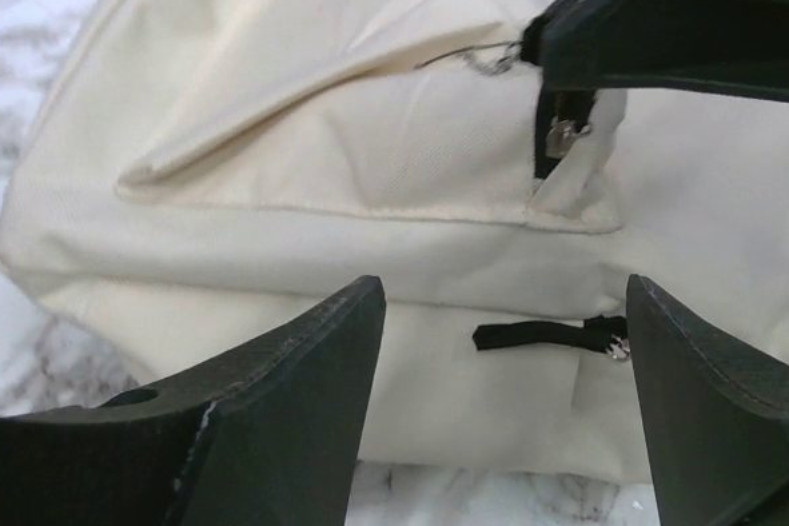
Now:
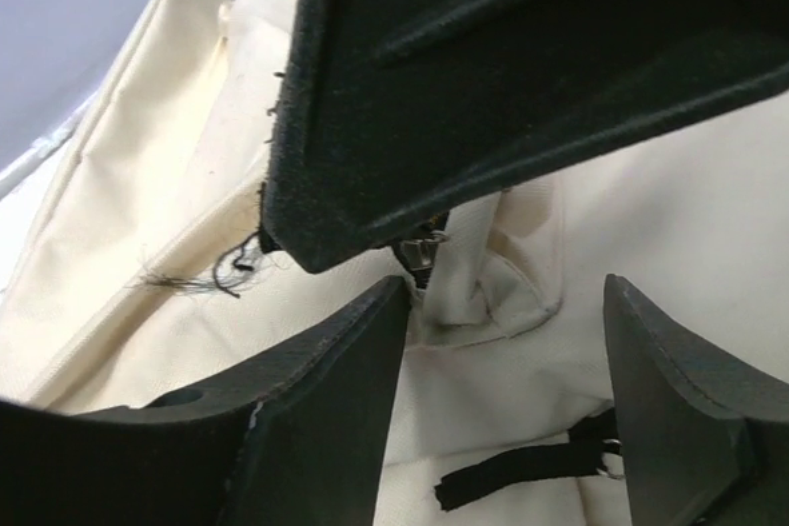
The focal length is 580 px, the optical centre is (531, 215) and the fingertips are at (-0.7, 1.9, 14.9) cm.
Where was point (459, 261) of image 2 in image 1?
[581, 162]
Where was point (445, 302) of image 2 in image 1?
[554, 192]
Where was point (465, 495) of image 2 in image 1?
[496, 343]
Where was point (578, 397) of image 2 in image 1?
[605, 296]
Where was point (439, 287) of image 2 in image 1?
[557, 179]
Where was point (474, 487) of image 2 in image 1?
[503, 339]
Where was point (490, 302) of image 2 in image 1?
[583, 204]
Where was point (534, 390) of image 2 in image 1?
[580, 279]
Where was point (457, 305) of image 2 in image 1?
[563, 197]
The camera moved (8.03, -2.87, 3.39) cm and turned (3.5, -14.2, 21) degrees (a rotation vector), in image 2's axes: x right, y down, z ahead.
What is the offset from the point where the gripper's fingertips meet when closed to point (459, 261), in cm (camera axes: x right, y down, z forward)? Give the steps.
Same point in image 1: (581, 162)
Lens distortion: small
Without the rotation = (581, 162) rotated by (-3.5, 14.2, -21) degrees = (711, 153)
Disparity in x = 711 - 459 = 252 px
Pixels from centre = 711 - 531 = 180 px
Depth = (focal length * move right - pixels from centre * move ahead) / disparity = (580 * 8.03 - 180 * 3.39) / 252 = (4657.4 - 610.2) / 252 = 4047.2 / 252 = 16.1 cm
Right of the camera = (x - centre x) * depth / focal length = (459 - 531) * 16.1 / 580 = -2.0 cm
Down from the camera = (y - centre y) * depth / focal length = (261 - 215) * 16.1 / 580 = 1.3 cm
From the fingertips = (right, down, depth) - fingertips = (-2.0, 1.3, 16.1) - (-0.7, 1.9, 14.9) = (-1.3, -0.6, 1.2) cm
If I closed now, would that point be between the fingertips? maybe
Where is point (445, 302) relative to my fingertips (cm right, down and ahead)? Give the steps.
Same point in image 1: (554, 192)
Lens distortion: small
Without the rotation = (554, 192) rotated by (-3.5, 14.2, -21) degrees = (695, 193)
Disparity in x = 695 - 445 = 250 px
Pixels from centre = 695 - 531 = 164 px
Depth = (focal length * move right - pixels from centre * move ahead) / disparity = (580 * 8.03 - 164 * 3.39) / 250 = (4657.4 - 555.96) / 250 = 4101.44 / 250 = 16.4 cm
Right of the camera = (x - centre x) * depth / focal length = (445 - 531) * 16.4 / 580 = -2.4 cm
Down from the camera = (y - centre y) * depth / focal length = (302 - 215) * 16.4 / 580 = 2.5 cm
From the fingertips = (right, down, depth) - fingertips = (-2.4, 2.5, 16.4) - (-0.7, 1.9, 14.9) = (-1.7, 0.6, 1.5) cm
If I closed now, would that point be between the fingertips? maybe
